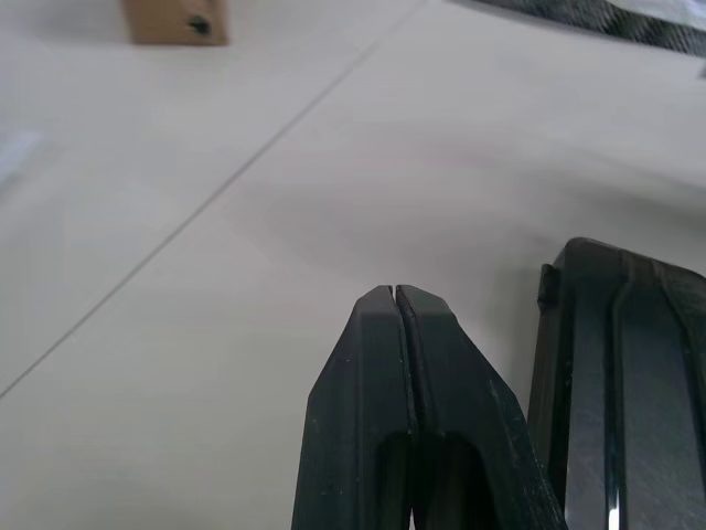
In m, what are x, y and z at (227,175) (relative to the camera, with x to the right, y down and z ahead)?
(-0.080, -0.058, 0.279)

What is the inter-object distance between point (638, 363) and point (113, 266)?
0.827 ft

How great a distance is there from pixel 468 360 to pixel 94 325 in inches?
7.61

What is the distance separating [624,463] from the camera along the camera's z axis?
0.511 feet

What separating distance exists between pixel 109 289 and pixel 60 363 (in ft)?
0.136

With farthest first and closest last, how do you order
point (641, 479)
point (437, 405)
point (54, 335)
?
point (54, 335) → point (641, 479) → point (437, 405)

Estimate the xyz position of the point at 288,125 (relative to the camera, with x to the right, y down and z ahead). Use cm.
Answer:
(-4.8, -10.3, 32.2)

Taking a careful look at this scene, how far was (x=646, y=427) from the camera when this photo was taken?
0.165 meters

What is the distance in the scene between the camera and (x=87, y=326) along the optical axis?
0.658 feet

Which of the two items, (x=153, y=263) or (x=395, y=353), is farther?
(x=153, y=263)

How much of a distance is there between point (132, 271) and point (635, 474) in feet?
0.775

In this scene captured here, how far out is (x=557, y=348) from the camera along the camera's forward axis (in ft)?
0.615

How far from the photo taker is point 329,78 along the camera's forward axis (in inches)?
14.69

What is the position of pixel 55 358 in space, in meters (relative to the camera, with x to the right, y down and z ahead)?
(-0.131, 0.041, 0.189)

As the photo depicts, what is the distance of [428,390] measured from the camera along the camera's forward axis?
0.201ft

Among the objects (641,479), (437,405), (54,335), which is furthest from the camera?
(54,335)

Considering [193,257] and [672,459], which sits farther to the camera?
[193,257]

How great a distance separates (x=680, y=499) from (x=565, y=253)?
4.55 inches

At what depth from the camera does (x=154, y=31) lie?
1.237ft

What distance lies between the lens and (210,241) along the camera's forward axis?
24.1 centimetres

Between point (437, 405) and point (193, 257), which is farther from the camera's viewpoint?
point (193, 257)

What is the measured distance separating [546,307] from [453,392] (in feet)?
0.572

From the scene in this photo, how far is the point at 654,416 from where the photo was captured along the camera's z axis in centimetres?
16.9
